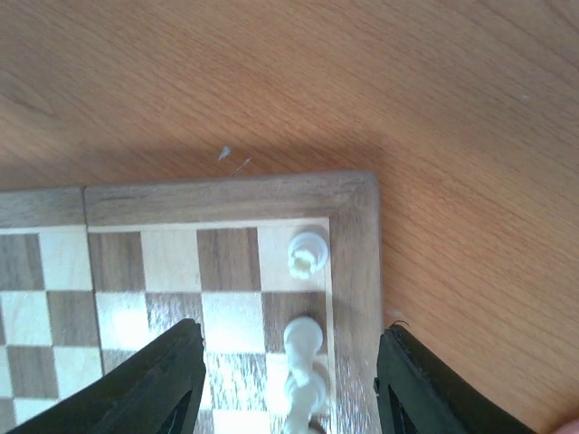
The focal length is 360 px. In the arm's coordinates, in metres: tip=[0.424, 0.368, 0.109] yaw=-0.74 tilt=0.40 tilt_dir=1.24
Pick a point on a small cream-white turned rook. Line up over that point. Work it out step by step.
Small cream-white turned rook: at (308, 250)
Where the gripper would land: (319, 279)
Error right in the picture ≈ -0.004 m
Error up in the picture ≈ 0.014 m
Picture right, in the arm's axes = (cos(yaw), sin(yaw)) = (cos(-0.74), sin(-0.74)) = (0.738, -0.674)
Picture up, in the arm's axes = (-sin(yaw), cos(yaw)) = (0.674, 0.738)
Move = error right · picture right + error up · picture up = -0.004 · (0.738, -0.674) + 0.014 · (0.674, 0.738) = (0.006, 0.013) m
Goal = tip + move = (0.424, 0.368) + (0.006, 0.013) = (0.430, 0.381) m
Length of the move = √(0.006² + 0.013²) = 0.014 m
Lined up to begin with (within 0.02 m)? 0.014 < 0.02, so yes
